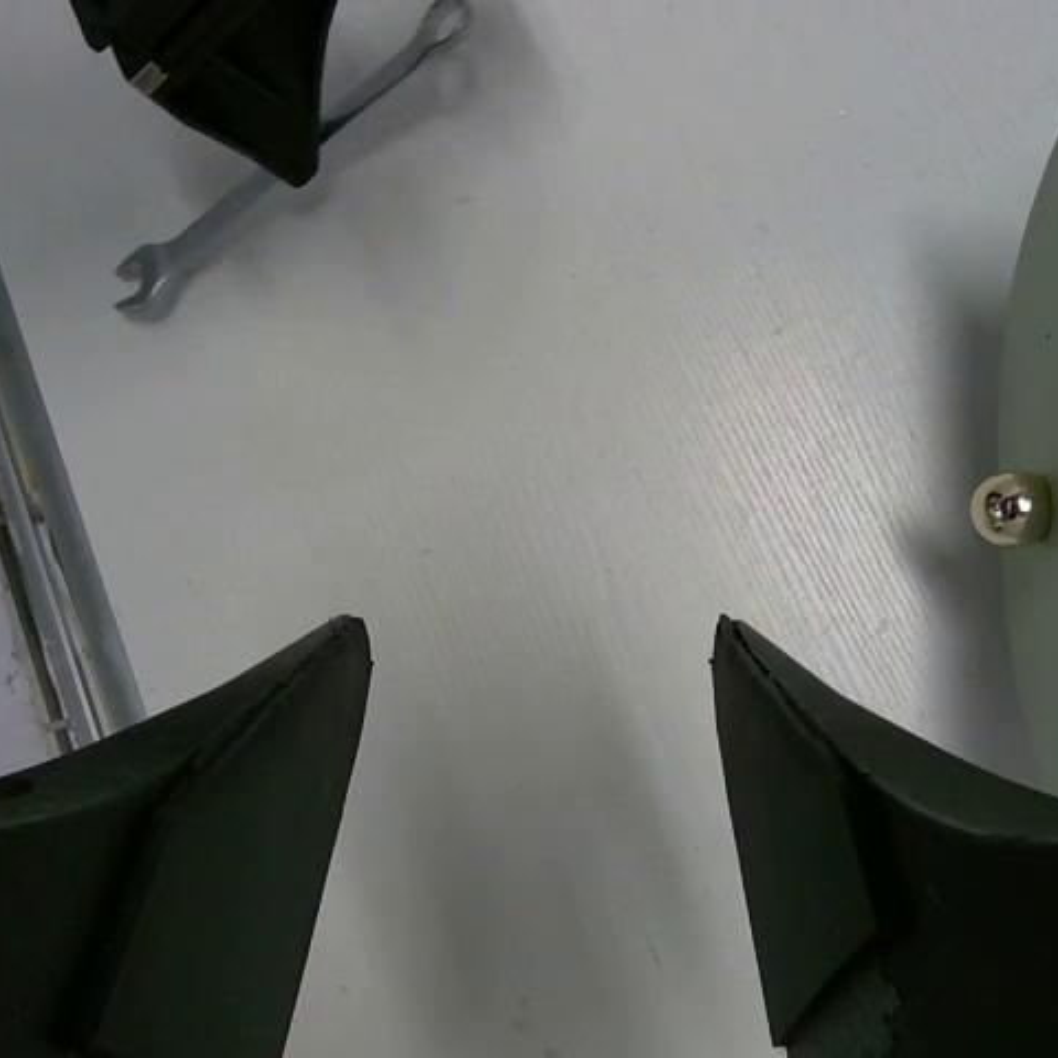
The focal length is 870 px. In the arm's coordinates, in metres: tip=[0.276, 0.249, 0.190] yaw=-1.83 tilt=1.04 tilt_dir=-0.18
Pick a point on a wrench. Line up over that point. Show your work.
Wrench: at (162, 265)
Going straight down, the gripper lands at: (624, 657)
Error right in the image ≈ -0.200 m
Error up in the image ≈ 0.166 m
Image right, in the arm's axes = (cos(yaw), sin(yaw)) = (cos(-1.83), sin(-1.83)) = (-0.256, -0.967)
Image up, in the arm's axes = (-sin(yaw), cos(yaw)) = (0.967, -0.256)
Move = error right * image right + error up * image up = -0.200 * (-0.256, -0.967) + 0.166 * (0.967, -0.256) = (0.212, 0.151) m
Target = tip + move = (0.276, 0.249) + (0.212, 0.151) = (0.488, 0.400) m
Distance to move = sqrt(0.212^2 + 0.151^2) = 0.260 m
Lined up already (within 0.02 m)? 0.260 >= 0.02, so no
